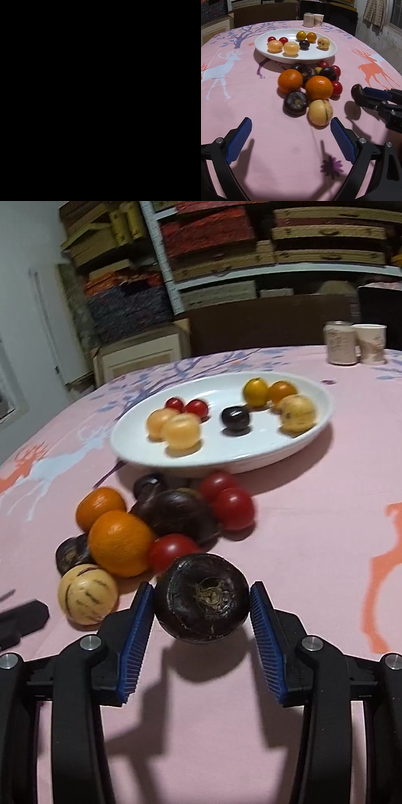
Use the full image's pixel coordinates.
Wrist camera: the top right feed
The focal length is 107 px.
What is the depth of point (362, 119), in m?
0.16
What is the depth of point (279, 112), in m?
0.17
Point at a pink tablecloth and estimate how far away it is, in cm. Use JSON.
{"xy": [226, 101], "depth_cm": 17.8}
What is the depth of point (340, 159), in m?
0.11
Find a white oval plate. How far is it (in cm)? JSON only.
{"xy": [261, 45], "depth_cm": 30.3}
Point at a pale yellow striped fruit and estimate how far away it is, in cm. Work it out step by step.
Pixel: (320, 112)
Edge pixels: (319, 126), (321, 99)
Size in the image = √((321 - 319)² + (126 - 99)²) = 27 px
Actual size ≈ 3.9 cm
Depth = focal length × actual size / size in the image = 107 × 3.9 / 27 = 15.5 cm
